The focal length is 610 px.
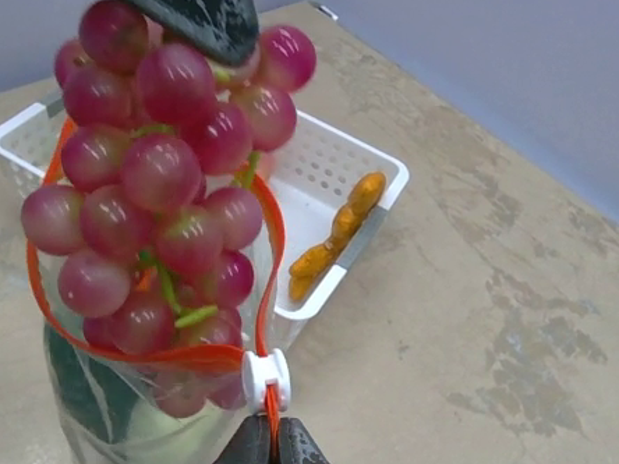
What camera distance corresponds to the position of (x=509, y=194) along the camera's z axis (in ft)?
2.270

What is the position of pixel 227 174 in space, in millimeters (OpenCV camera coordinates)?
(-22, -15, 161)

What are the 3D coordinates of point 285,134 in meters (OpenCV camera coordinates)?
(-0.007, -0.026, 0.167)

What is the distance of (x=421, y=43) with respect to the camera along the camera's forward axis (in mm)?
817

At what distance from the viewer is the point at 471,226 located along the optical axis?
642 mm

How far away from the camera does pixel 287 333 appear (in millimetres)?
444

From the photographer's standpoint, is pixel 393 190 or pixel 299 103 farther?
pixel 299 103

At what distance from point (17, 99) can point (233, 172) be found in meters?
0.571

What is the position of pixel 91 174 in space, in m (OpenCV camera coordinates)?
(-0.055, -0.014, 0.152)

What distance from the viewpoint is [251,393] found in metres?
0.142

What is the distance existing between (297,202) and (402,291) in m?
0.137

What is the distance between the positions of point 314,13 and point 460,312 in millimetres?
516

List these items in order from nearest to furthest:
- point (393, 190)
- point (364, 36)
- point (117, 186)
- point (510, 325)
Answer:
point (117, 186) < point (393, 190) < point (510, 325) < point (364, 36)

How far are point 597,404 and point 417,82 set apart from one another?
460 millimetres

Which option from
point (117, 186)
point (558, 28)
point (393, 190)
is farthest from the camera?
point (558, 28)

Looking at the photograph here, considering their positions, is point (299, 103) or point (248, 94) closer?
point (248, 94)

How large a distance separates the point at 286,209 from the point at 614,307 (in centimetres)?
33.8

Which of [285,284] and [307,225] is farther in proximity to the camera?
[307,225]

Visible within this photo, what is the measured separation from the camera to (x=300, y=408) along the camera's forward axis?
1.511 ft

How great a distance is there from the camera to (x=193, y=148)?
148mm

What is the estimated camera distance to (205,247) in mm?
152

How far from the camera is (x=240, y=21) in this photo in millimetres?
155

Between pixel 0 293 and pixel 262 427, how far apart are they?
423 millimetres
